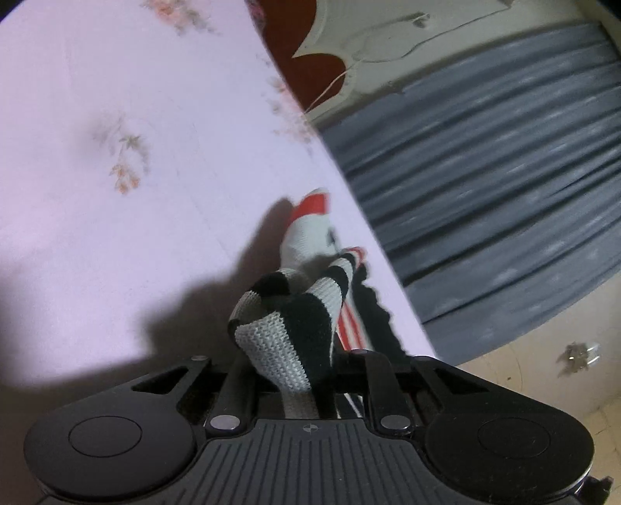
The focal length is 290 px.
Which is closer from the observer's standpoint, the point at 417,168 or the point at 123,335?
the point at 123,335

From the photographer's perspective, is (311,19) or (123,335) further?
(311,19)

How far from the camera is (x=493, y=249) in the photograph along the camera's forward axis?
4.449 feet

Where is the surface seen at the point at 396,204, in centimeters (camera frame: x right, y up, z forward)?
(45.5, 32.1, 148.4)

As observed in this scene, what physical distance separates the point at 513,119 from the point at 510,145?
153 mm

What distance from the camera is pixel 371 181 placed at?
1461mm

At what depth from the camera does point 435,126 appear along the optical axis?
1.28 metres

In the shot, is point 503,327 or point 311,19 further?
point 503,327

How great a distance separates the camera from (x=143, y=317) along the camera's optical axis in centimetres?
10.1

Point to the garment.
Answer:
(287, 326)

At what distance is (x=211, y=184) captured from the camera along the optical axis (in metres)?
0.17

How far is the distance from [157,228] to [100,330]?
0.06 m

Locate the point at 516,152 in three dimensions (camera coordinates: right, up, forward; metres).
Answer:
(1.137, 0.626, 1.226)

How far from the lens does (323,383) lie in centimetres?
8.7

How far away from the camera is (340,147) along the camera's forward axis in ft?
4.67

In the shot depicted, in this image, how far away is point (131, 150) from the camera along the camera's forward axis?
0.396ft

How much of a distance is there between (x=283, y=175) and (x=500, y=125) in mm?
1547

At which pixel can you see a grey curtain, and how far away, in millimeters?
(504, 194), 1329 millimeters

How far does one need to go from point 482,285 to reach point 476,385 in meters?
1.62
